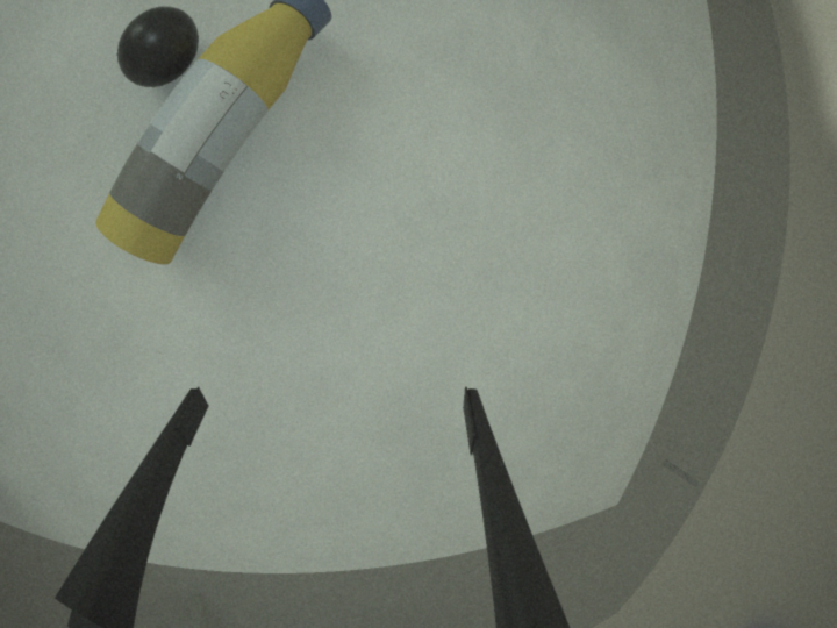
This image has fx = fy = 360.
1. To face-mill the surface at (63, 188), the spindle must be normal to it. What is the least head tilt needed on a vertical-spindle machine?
0 deg
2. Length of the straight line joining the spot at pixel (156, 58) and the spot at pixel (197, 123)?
4.6 centimetres
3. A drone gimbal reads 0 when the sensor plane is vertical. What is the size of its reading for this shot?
65 deg
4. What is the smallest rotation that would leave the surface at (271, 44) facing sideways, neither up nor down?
61 deg
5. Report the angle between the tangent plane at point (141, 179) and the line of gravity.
82 deg
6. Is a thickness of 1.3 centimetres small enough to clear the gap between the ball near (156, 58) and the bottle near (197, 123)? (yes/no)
No
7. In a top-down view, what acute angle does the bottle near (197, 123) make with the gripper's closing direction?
52 deg
